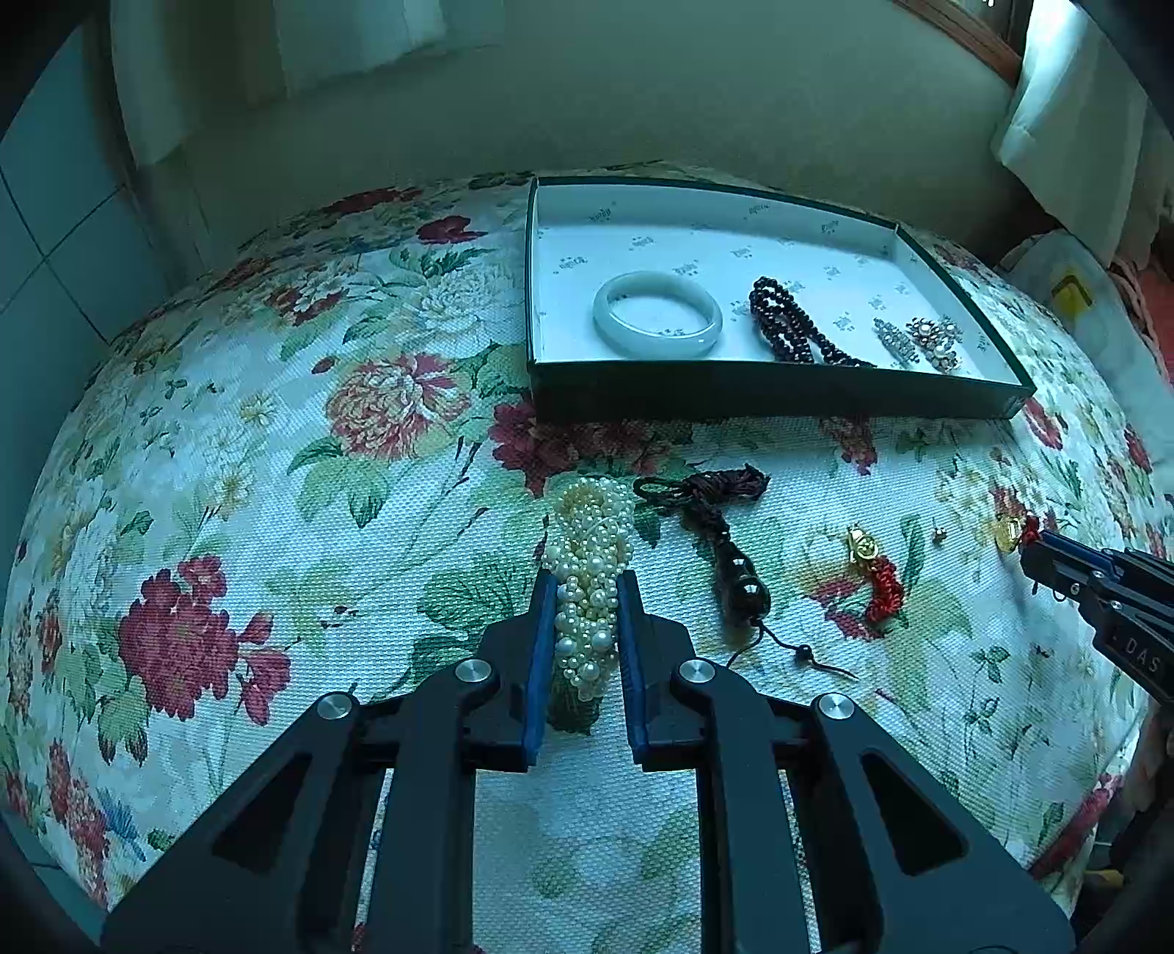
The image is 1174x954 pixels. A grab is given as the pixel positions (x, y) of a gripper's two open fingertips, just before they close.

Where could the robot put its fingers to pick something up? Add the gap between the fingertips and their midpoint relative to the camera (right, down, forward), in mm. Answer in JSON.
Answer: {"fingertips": [[821, 622], [916, 545]], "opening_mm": 67, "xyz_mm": [117, 43, 153]}

